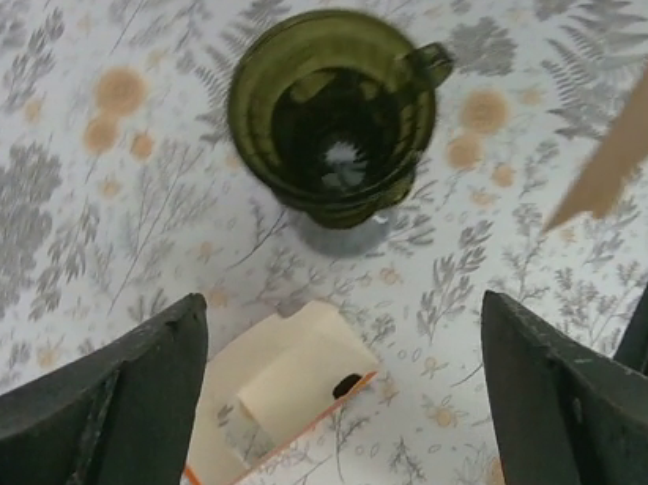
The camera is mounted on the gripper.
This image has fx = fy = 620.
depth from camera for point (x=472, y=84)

52.2 centimeters, roughly.

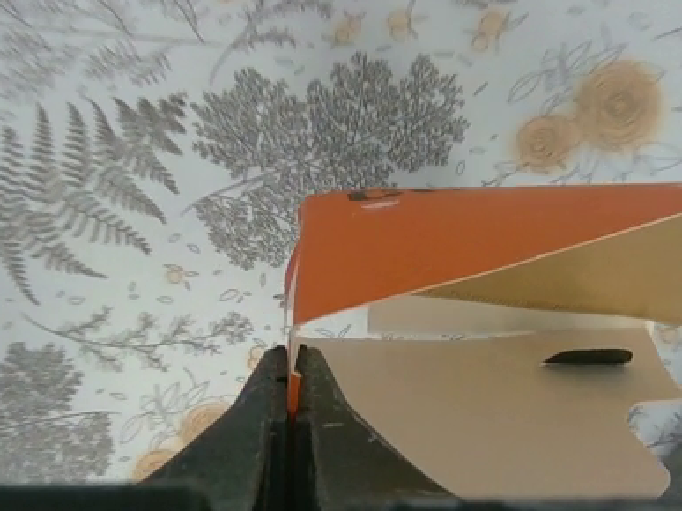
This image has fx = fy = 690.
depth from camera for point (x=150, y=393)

38.5 centimeters, roughly.

